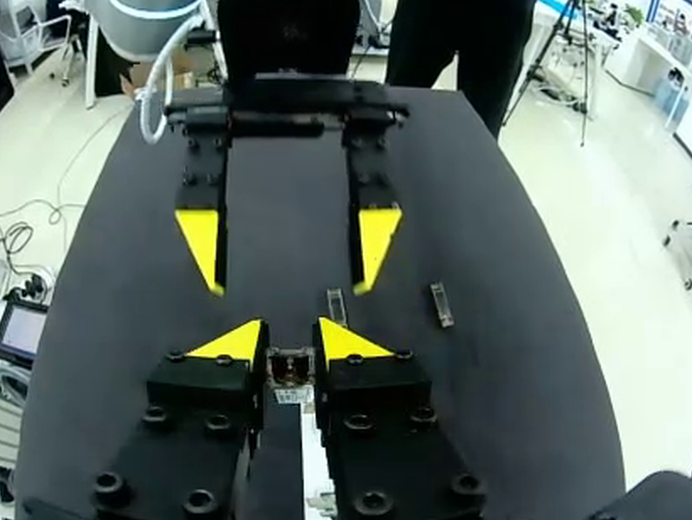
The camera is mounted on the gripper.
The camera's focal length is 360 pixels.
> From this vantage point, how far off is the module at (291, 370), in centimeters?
11.2 centimeters
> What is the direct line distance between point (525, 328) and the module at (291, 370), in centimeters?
36.2 centimeters
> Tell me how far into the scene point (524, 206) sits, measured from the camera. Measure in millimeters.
494 millimeters
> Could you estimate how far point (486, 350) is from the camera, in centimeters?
36.8 centimeters
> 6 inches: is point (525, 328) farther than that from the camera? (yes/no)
Yes
